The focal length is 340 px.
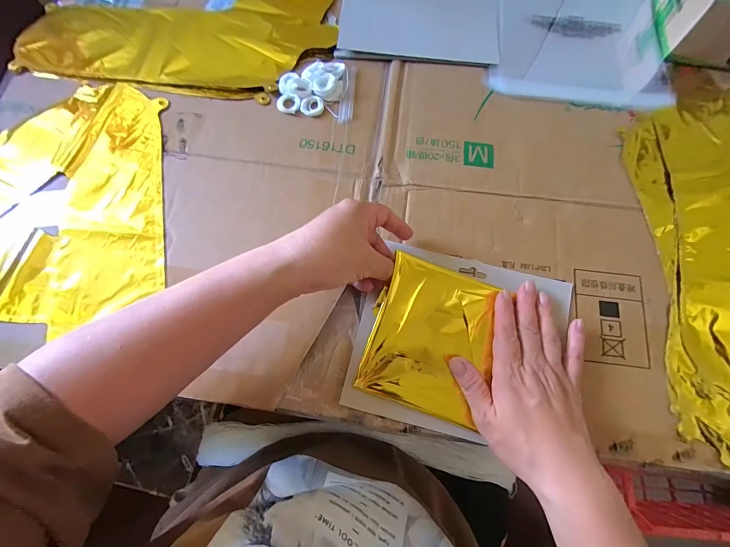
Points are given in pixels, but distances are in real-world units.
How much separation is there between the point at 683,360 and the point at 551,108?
0.301 meters

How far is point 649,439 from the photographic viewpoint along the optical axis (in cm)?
29.9

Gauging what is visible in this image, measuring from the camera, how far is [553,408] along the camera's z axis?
0.267 m

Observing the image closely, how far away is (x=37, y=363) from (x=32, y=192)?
27.6cm

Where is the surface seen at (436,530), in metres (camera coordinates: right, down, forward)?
(0.068, 0.246, 0.328)

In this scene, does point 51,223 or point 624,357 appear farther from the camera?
point 51,223

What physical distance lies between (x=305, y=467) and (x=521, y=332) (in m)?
0.255

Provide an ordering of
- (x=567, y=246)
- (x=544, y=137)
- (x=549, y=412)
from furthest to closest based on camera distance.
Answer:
(x=544, y=137)
(x=567, y=246)
(x=549, y=412)

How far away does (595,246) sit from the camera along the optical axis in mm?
352

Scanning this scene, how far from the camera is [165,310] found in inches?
8.83

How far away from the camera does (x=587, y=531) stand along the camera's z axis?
0.749ft

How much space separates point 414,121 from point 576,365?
12.05 inches

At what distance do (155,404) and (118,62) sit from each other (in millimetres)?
435

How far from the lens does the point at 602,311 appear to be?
13.09 inches

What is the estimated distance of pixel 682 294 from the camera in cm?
33.3

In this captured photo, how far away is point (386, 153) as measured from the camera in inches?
15.30

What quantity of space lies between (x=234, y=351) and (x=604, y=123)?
479mm

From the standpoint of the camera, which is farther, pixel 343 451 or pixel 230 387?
pixel 343 451

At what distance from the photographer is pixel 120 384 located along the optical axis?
215 mm

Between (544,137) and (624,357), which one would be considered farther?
(544,137)

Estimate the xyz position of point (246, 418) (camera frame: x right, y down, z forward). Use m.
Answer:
(-0.173, 0.213, 0.502)

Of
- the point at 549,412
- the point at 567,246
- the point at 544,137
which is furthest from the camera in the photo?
the point at 544,137

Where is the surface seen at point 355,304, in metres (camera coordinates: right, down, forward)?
(-0.009, 0.030, 0.336)
